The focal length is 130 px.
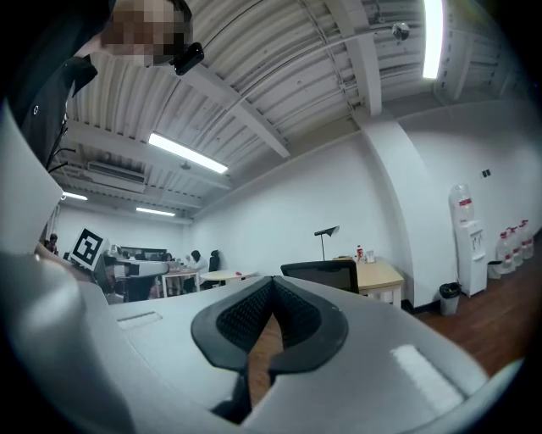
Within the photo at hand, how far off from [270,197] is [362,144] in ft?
6.419

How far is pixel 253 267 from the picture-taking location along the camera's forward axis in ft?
8.723

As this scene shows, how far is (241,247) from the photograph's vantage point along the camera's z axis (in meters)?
2.951

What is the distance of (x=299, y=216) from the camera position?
2213 millimetres

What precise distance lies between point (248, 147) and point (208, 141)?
80.3 centimetres

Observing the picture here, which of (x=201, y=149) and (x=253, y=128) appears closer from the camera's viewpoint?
(x=253, y=128)

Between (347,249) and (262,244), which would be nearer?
(347,249)

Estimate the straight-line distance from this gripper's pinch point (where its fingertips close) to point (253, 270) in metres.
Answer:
2.358

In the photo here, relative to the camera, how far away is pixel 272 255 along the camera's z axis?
242.6cm

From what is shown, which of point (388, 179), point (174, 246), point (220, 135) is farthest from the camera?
point (174, 246)

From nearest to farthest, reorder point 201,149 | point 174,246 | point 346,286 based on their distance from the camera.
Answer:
point 346,286, point 201,149, point 174,246

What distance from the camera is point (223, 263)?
3322 mm

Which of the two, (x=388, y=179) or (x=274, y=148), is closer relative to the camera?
(x=388, y=179)

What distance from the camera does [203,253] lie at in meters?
4.063

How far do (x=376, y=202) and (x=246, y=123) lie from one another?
2156 millimetres

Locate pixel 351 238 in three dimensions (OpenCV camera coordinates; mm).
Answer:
(1140, 382, 1678)

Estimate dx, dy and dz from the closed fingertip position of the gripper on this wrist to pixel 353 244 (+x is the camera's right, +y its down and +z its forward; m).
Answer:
(1.175, 0.412, 1.538)

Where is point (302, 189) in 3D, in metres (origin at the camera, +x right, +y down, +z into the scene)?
(0.537, -0.411, 2.238)

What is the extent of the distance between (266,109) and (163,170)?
287.6 centimetres

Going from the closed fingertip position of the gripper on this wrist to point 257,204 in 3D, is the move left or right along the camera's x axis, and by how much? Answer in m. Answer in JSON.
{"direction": "left", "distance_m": 0.345}

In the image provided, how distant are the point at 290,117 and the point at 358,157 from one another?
1.302m

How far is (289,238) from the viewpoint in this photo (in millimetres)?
2272

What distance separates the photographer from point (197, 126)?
5.761ft

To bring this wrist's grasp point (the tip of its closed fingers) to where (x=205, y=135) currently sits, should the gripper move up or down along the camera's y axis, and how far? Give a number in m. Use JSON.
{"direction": "up", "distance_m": 1.160}

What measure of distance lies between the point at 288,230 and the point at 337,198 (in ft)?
3.304

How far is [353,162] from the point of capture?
1767 mm

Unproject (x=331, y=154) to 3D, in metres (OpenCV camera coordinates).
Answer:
(1.017, -0.999, 1.995)
